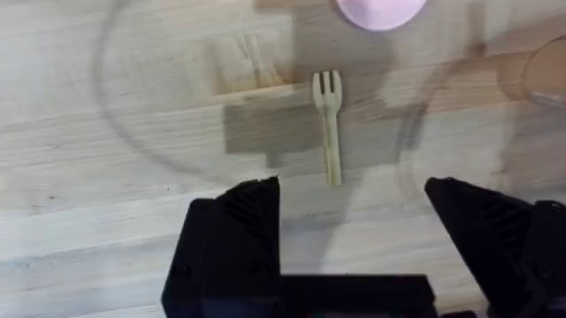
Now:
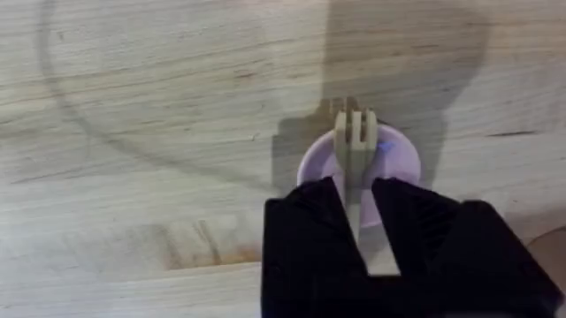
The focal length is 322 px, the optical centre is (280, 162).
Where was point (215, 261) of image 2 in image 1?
[256, 84]
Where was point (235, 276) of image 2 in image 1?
[273, 102]
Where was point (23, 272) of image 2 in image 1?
[77, 101]
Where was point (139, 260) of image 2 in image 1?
[186, 83]
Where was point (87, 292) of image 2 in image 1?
[135, 126]
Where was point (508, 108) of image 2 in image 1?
out of view
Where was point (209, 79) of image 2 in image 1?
out of view
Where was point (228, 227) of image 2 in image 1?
[269, 43]
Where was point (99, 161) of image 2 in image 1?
out of view
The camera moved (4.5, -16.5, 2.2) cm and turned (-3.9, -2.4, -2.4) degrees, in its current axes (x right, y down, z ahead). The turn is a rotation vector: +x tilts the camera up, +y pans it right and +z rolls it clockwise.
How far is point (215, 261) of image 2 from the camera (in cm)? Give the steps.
Match in image 1: (256, 84)
Lens distortion: small
Corrected for the turn = (256, 84) rotated by (3.9, 2.4, 2.4) degrees = (273, 60)
Disparity in y = 60 - 261 = -201 px
Pixels from centre = 60 - 162 = -102 px
Depth = (focal length * move down - pixels from centre * move ahead) / disparity = (322 * (-16.5) - (-102) * 2.2) / (-201) = (-5313 - (-224.4)) / (-201) = -5088.6 / (-201) = 25.3 cm
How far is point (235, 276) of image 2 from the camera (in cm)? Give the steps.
Match in image 1: (273, 102)
Lens distortion: small
Corrected for the turn = (273, 102) rotated by (3.9, 2.4, 2.4) degrees = (290, 79)
Disparity in y = 79 - 276 = -197 px
Pixels from centre = 79 - 162 = -83 px
Depth = (focal length * move down - pixels from centre * move ahead) / disparity = (322 * (-16.5) - (-83) * 2.2) / (-197) = (-5313 - (-182.6)) / (-197) = -5130.4 / (-197) = 26.0 cm
